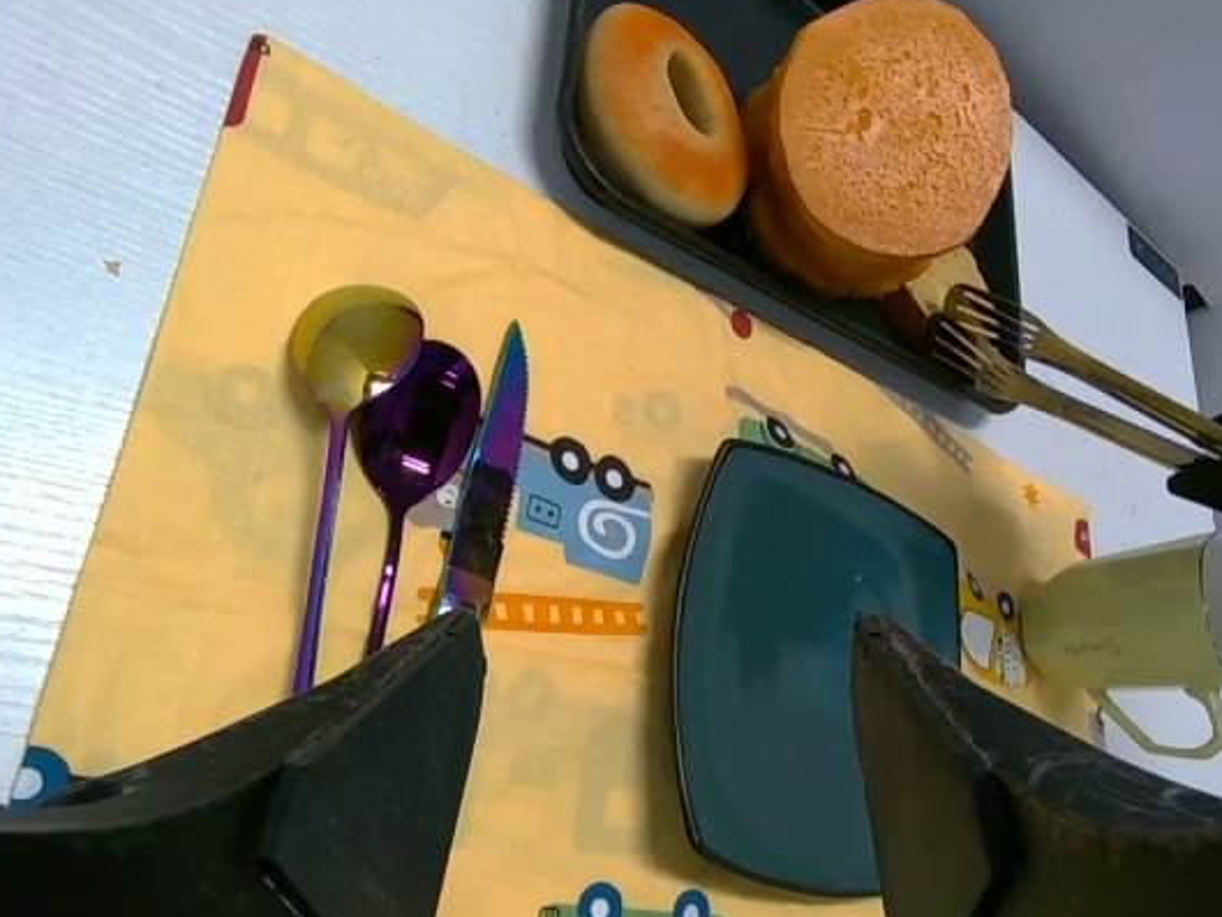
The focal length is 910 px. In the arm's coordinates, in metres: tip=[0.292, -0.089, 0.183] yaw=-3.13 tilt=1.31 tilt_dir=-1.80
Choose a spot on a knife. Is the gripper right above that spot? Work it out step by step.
Knife: at (488, 463)
Where the gripper would land: (297, 723)
Error right in the image ≈ 0.051 m
Error up in the image ≈ 0.097 m
Image right, in the arm's axes = (cos(yaw), sin(yaw)) = (cos(-3.13), sin(-3.13)) = (-1.000, -0.012)
Image up, in the arm's axes = (-sin(yaw), cos(yaw)) = (0.012, -1.000)
Move = error right · image right + error up · image up = 0.051 · (-1.000, -0.012) + 0.097 · (0.012, -1.000) = (-0.050, -0.098) m
New position = tip + move = (0.292, -0.089) + (-0.050, -0.098) = (0.242, -0.187) m
Distance to move = √((-0.050)² + (-0.098)²) = 0.110 m
Lined up (within 0.02 m)? 0.110 ≥ 0.02, so no
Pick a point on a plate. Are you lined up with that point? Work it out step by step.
Plate: at (807, 661)
Where the gripper would land: (297, 723)
Error right in the image ≈ 0.206 m
Error up in the image ≈ 0.044 m
Image right, in the arm's axes = (cos(yaw), sin(yaw)) = (cos(-3.13), sin(-3.13)) = (-1.000, -0.012)
Image up, in the arm's axes = (-sin(yaw), cos(yaw)) = (0.012, -1.000)
Move = error right · image right + error up · image up = 0.206 · (-1.000, -0.012) + 0.044 · (0.012, -1.000) = (-0.205, -0.046) m
New position = tip + move = (0.292, -0.089) + (-0.205, -0.046) = (0.087, -0.135) m
Distance to move = √((-0.205)² + (-0.046)²) = 0.210 m
Lined up (within 0.02 m)? 0.210 ≥ 0.02, so no
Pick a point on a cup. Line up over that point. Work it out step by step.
Cup: at (1142, 627)
Where the gripper would land: (297, 723)
Error right in the image ≈ 0.395 m
Error up in the image ≈ 0.077 m
Image right, in the arm's axes = (cos(yaw), sin(yaw)) = (cos(-3.13), sin(-3.13)) = (-1.000, -0.012)
Image up, in the arm's axes = (-sin(yaw), cos(yaw)) = (0.012, -1.000)
Move = error right · image right + error up · image up = 0.395 · (-1.000, -0.012) + 0.077 · (0.012, -1.000) = (-0.394, -0.082) m
New position = tip + move = (0.292, -0.089) + (-0.394, -0.082) = (-0.102, -0.171) m
Distance to move = √((-0.394)² + (-0.082)²) = 0.402 m
Lined up to begin with (within 0.02 m)? 0.402 ≥ 0.02, so no
